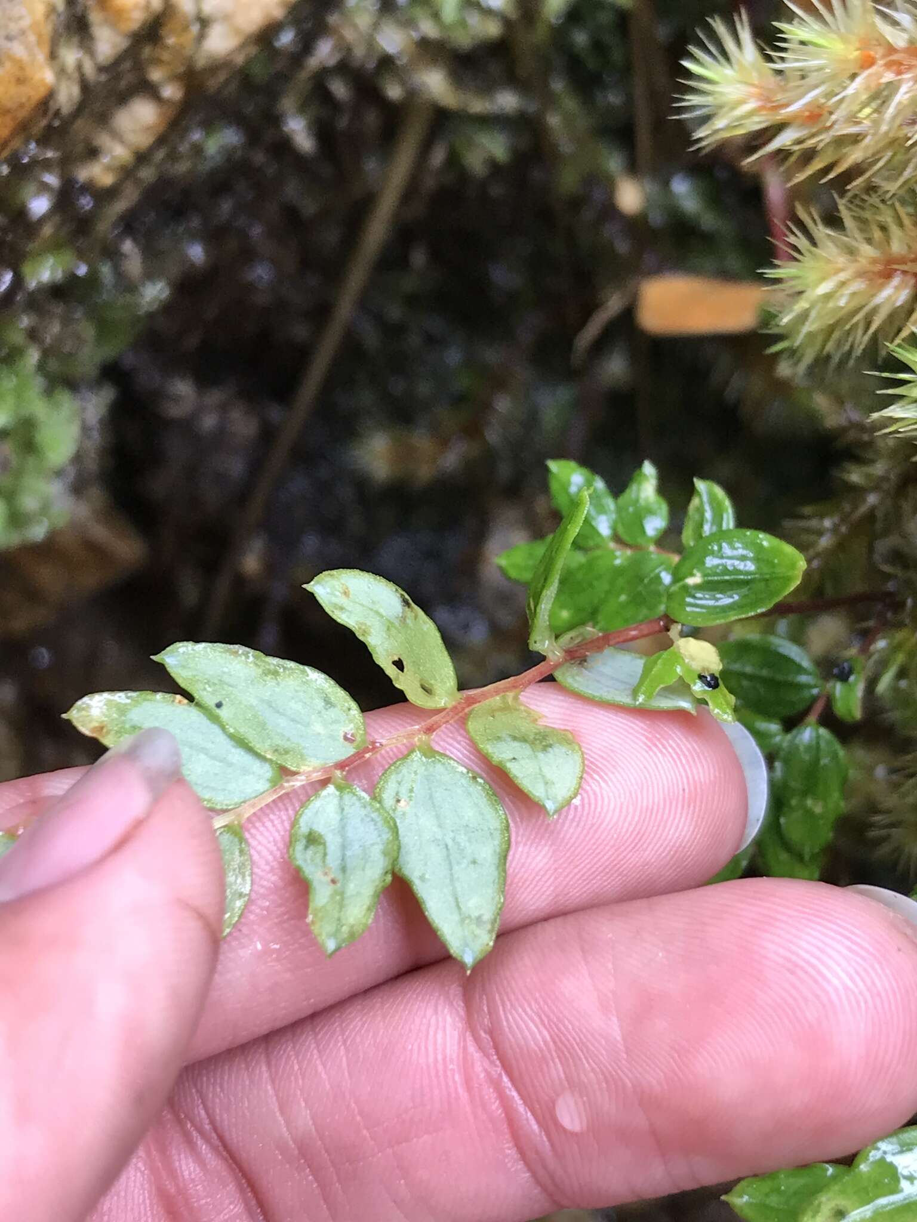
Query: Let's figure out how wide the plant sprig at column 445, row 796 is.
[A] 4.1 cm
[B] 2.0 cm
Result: [A] 4.1 cm
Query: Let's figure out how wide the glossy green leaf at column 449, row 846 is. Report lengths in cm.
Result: 0.9 cm
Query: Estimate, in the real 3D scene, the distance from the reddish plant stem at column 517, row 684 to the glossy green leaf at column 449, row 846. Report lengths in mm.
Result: 17 mm
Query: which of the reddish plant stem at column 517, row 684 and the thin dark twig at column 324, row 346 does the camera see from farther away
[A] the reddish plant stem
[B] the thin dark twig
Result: [B] the thin dark twig
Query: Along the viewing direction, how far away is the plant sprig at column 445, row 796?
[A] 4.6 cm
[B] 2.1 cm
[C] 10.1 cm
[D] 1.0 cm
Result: [C] 10.1 cm
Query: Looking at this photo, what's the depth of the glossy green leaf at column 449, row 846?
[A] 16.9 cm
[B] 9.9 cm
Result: [B] 9.9 cm
